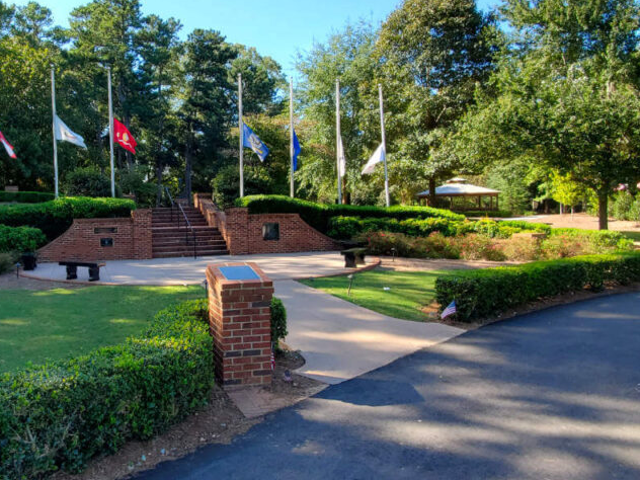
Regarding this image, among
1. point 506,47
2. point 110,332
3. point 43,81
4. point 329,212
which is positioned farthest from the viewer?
point 43,81

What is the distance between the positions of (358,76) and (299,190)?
8075mm

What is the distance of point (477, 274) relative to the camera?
871cm

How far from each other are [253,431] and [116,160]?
31.4 meters

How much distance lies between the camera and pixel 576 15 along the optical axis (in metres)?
20.6

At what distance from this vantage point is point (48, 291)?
9527mm

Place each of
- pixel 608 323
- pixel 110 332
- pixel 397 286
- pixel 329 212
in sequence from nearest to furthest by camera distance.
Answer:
pixel 110 332
pixel 608 323
pixel 397 286
pixel 329 212

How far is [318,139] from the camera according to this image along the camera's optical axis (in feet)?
91.7

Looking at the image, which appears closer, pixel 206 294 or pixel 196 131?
pixel 206 294

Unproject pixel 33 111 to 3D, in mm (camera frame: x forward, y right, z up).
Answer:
(27816, -17823, 8037)

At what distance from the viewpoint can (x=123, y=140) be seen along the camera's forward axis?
58.2 feet

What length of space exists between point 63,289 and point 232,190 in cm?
1496

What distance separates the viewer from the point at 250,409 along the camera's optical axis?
4.40m

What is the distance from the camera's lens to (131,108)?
28410mm

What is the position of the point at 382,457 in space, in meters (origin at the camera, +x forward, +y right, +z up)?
(3.72, 0.45, -1.64)

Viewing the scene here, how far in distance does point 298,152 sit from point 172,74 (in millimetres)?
18411

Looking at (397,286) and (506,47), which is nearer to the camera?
(397,286)

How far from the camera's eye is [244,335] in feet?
15.9

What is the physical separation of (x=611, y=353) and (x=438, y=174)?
21936 mm

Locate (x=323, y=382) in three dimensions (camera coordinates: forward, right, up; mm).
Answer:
(5230, 13, -1536)

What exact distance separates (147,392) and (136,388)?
12 centimetres

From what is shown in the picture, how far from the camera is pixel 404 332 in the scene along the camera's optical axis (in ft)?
23.9

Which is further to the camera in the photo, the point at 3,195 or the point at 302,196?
the point at 302,196
